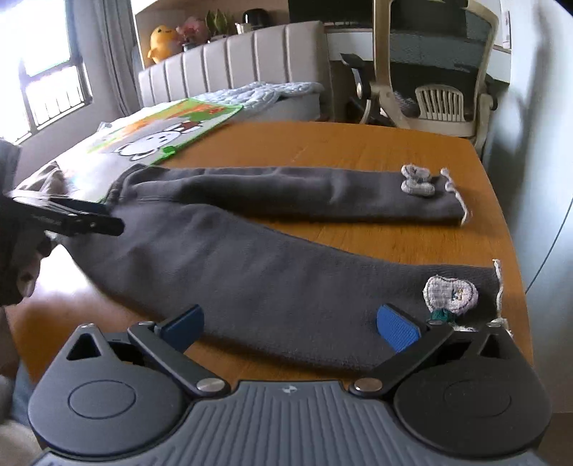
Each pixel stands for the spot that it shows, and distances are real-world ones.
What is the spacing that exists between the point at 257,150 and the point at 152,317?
0.32m

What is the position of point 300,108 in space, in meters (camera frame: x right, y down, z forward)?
(0.047, -0.547, 0.987)

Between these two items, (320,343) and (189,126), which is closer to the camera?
(320,343)

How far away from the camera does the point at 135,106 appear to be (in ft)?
7.14

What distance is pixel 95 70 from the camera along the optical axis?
169.0 cm

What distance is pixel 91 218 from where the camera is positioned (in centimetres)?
20.6

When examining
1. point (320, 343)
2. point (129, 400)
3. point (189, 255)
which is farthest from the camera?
point (189, 255)

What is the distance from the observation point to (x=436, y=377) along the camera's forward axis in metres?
0.05

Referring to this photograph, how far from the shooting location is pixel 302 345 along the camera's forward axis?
0.453 feet

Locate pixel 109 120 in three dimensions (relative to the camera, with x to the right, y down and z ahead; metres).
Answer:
(-1.829, -1.251, 2.059)

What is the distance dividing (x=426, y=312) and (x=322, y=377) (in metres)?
0.07

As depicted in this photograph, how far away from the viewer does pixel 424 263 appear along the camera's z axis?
18.8cm

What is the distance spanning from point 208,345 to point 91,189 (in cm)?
46.6

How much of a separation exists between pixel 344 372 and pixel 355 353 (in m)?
0.01

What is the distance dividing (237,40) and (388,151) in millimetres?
1326

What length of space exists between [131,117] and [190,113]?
2.894 feet

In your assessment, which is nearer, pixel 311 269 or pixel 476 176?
pixel 311 269

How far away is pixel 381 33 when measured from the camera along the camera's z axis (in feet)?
1.86

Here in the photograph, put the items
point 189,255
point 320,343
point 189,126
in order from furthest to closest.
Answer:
point 189,126 > point 189,255 > point 320,343

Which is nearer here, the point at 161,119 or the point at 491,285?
the point at 491,285

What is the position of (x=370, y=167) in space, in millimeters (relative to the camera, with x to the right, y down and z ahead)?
(103, -97, 320)

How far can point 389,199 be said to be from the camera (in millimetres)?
242

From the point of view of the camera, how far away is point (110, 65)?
1.77 m
